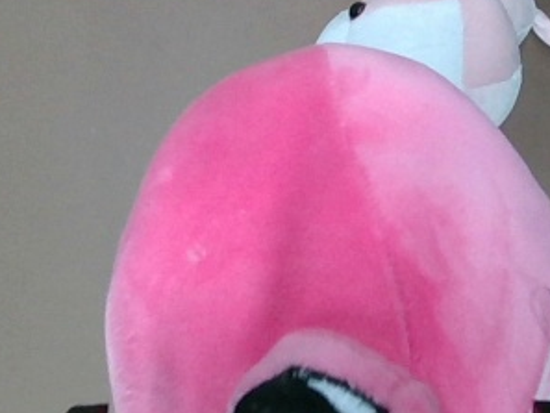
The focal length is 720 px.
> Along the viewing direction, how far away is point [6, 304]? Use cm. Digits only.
66.6
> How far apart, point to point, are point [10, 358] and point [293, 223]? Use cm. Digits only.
59.8
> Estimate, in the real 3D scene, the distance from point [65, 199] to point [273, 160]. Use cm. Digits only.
45.8
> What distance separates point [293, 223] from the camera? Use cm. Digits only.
16.9
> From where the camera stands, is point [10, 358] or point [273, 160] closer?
point [273, 160]
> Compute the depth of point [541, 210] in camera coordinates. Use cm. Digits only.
18.0
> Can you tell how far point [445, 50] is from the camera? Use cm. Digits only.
35.5
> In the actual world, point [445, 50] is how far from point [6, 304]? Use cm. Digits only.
47.4
